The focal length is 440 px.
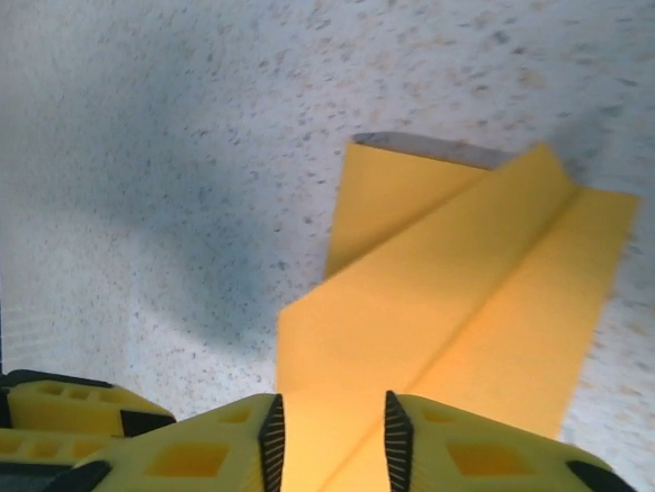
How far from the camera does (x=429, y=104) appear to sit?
0.15 meters

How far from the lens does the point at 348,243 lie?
17.6 centimetres

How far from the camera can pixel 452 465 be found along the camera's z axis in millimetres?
62

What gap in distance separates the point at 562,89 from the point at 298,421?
14.7 centimetres

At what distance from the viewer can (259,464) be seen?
71 millimetres

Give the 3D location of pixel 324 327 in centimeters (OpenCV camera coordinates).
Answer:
(-0.1, 3.0, 16.1)

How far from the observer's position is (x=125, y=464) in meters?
0.06

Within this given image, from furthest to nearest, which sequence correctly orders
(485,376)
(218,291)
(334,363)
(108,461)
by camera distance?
1. (218,291)
2. (334,363)
3. (485,376)
4. (108,461)

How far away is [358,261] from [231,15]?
14.7 centimetres

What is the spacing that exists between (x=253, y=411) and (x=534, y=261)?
0.305ft

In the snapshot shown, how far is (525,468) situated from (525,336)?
0.08m

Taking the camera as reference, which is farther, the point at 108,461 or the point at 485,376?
the point at 485,376

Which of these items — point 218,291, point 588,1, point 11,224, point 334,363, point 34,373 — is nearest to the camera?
point 588,1

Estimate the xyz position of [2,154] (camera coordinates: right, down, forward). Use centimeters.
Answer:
(-38.1, -10.7, 51.4)

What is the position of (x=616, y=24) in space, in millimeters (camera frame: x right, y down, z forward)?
(75, -57, 113)

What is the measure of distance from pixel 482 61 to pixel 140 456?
137 millimetres

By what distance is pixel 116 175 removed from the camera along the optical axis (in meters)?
0.31

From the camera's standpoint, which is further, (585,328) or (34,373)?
(34,373)

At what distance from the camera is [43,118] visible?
41.3 cm

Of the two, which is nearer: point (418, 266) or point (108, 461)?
point (108, 461)

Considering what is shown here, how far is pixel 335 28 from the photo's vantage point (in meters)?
0.17

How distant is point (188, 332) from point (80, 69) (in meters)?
0.24

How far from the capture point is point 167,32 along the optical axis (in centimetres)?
25.8
